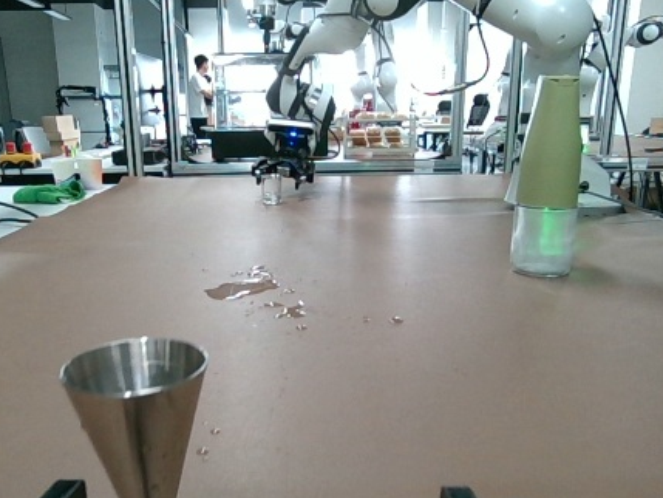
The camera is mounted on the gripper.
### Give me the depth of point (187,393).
18.7 cm.

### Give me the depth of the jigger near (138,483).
19.2 cm.

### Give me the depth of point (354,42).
147.0 cm.

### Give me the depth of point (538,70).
118.4 cm.

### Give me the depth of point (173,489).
20.3 cm.

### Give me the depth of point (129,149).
182.0 cm.

